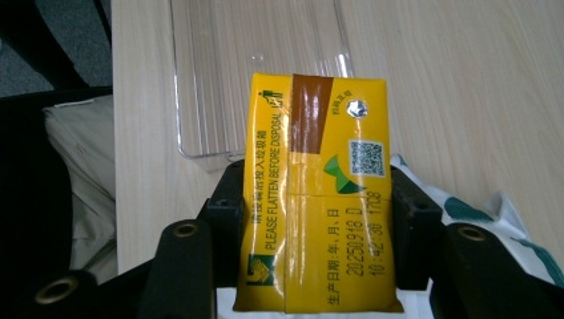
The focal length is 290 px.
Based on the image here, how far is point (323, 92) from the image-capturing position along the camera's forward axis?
3.34 inches

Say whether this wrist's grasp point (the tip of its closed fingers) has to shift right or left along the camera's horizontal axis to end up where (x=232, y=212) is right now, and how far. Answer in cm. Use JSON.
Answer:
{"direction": "left", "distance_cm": 2.1}

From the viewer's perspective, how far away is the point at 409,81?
0.342m

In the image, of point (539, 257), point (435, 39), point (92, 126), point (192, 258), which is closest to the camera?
point (192, 258)

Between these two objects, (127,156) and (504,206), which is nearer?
(504,206)

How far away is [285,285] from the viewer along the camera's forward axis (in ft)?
0.245

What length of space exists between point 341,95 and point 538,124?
387mm

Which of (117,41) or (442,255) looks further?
(117,41)

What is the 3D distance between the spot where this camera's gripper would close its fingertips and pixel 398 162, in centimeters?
21.1

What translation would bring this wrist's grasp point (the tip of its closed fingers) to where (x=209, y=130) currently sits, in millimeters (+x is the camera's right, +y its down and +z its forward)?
(-87, -40, 202)

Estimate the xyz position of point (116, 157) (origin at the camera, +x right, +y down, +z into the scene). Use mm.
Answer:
(-173, -3, 301)

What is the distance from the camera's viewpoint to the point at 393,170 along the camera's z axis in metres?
0.092

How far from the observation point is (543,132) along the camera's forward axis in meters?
0.340

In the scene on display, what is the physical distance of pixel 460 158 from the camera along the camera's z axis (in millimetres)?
326

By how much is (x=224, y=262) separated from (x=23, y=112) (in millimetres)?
485

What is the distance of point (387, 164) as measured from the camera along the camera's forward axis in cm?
8.1

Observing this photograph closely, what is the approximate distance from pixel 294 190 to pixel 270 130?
1.8 cm

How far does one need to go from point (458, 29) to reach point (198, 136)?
13.61 inches

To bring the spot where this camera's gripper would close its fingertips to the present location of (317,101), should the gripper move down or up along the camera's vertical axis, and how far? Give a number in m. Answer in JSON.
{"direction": "up", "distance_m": 0.025}

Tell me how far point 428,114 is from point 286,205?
0.315 meters

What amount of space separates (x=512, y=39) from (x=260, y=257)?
17.84 inches

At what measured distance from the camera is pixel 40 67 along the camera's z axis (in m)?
0.488

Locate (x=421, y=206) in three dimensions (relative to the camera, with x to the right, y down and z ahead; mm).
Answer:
(35, 12, 72)

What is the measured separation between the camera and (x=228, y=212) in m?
0.073

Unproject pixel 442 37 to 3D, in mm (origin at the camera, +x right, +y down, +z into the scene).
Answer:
(202, -153, 358)

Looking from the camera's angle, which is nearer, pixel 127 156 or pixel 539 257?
pixel 539 257

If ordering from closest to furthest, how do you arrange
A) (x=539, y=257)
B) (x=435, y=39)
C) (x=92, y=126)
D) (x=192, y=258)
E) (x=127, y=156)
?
(x=192, y=258)
(x=539, y=257)
(x=127, y=156)
(x=435, y=39)
(x=92, y=126)
